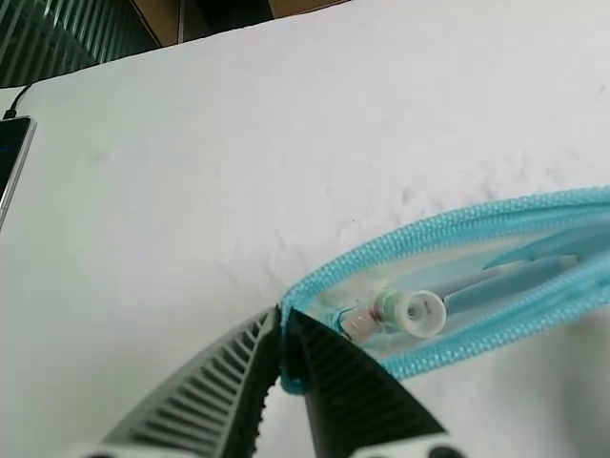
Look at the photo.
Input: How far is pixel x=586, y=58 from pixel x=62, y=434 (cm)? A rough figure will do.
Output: 45 centimeters
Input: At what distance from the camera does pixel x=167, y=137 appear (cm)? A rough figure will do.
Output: 35 centimeters
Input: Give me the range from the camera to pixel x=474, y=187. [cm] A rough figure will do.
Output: 30 centimeters
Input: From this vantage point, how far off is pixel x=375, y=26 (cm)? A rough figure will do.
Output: 34 centimeters
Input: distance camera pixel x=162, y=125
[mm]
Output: 351 millimeters
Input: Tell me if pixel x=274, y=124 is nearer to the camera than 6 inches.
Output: No
